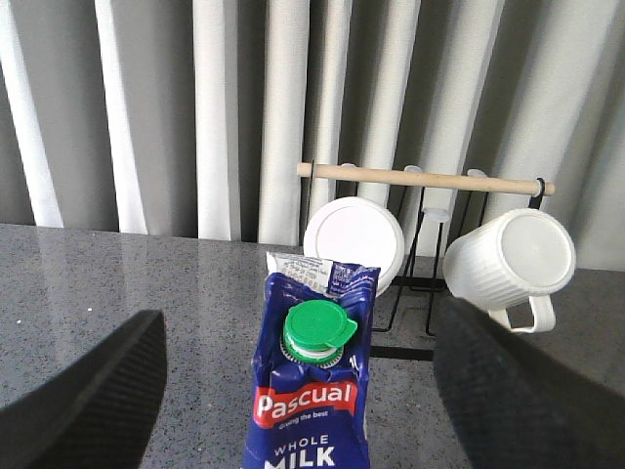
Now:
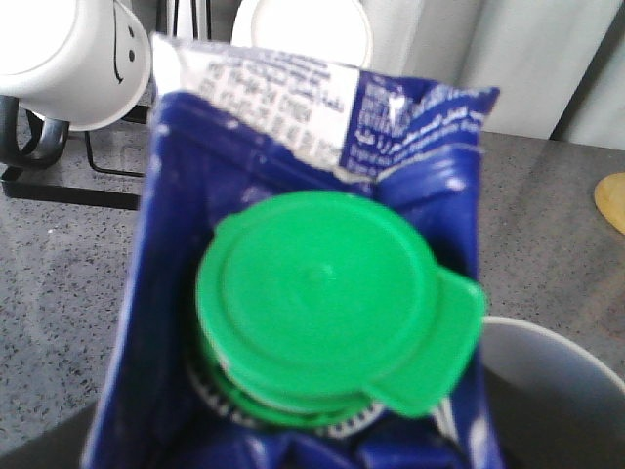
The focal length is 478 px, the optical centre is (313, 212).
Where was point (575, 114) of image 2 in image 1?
out of view
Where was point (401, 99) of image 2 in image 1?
moved
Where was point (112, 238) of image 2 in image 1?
hidden
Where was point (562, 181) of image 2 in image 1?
out of view
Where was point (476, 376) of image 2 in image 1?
on the gripper
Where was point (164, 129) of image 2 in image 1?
moved
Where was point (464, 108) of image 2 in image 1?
moved
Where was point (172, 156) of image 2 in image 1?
on the gripper
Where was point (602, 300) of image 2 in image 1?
out of view
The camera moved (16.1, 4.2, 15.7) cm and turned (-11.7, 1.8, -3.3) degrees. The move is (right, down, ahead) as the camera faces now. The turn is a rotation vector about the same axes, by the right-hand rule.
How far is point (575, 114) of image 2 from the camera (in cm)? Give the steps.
Same point in image 1: out of view, so can't triangulate
Depth by eye ≈ 51.6 cm
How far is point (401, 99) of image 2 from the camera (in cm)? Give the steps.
Same point in image 1: it moved, so can't triangulate
Depth by eye ≈ 8.4 cm
